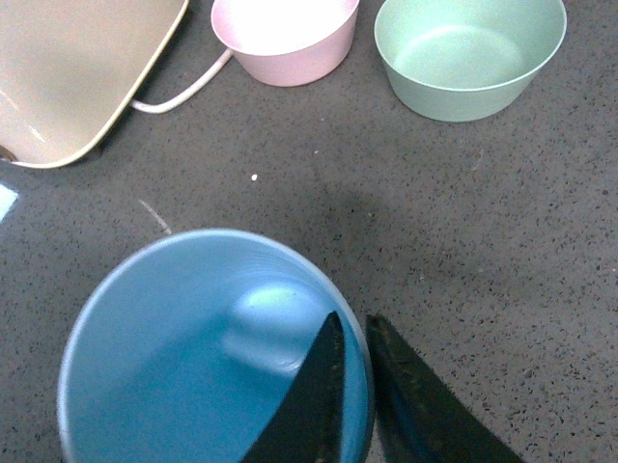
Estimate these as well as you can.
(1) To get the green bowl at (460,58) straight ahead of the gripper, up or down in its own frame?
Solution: Up
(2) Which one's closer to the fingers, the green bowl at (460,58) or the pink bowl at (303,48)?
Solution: The pink bowl
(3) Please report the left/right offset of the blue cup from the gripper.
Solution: 0.052m left
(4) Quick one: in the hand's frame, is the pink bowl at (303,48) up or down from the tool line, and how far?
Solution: 0.050m up
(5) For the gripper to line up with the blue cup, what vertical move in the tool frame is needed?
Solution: 0.035m down
